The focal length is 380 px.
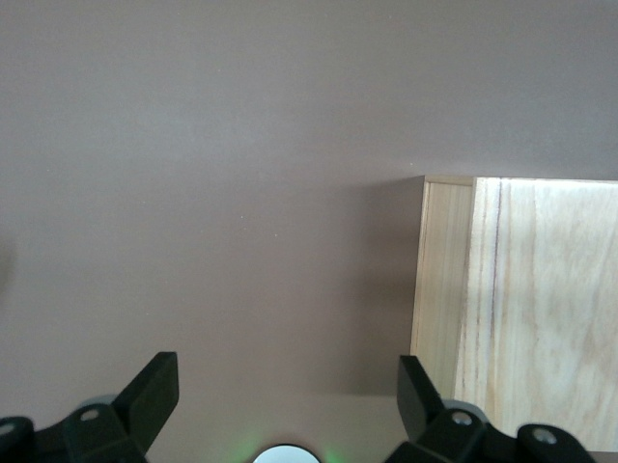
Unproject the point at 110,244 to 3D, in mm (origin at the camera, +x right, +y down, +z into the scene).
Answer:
(-360, 16, 665)

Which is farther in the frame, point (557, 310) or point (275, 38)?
point (275, 38)

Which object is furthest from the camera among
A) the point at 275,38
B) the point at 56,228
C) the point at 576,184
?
the point at 56,228

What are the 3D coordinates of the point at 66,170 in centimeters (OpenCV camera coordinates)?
(-42.8, -11.4, 64.6)

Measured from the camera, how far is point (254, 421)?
0.713 m

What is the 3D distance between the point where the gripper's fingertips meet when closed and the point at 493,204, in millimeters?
353

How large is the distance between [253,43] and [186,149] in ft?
0.674

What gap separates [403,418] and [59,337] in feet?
2.489

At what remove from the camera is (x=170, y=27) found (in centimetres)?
60.6

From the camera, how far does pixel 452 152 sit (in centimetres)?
62.9

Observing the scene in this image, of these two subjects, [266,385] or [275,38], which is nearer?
[275,38]

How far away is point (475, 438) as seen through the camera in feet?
0.318

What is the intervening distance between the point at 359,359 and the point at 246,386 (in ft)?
0.716

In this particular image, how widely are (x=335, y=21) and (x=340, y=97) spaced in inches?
4.69

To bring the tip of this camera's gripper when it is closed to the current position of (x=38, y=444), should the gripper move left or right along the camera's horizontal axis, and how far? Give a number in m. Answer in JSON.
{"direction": "left", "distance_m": 0.063}

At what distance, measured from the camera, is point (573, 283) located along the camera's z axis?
1.449 ft

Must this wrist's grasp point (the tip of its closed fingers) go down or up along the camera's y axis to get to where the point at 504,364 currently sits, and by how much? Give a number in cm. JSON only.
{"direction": "down", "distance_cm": 9.6}

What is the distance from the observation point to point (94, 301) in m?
0.682

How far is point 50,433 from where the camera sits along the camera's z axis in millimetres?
105

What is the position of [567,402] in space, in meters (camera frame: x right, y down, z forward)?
(0.322, 0.211, 0.468)

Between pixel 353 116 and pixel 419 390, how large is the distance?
56.1cm

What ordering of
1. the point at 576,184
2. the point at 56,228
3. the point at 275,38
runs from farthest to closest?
the point at 56,228 → the point at 275,38 → the point at 576,184

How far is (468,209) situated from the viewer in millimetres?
438

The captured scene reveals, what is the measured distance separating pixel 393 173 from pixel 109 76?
1.650ft

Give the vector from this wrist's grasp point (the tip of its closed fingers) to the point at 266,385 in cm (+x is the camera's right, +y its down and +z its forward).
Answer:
(-7.6, 21.9, 53.7)

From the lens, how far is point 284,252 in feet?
2.168
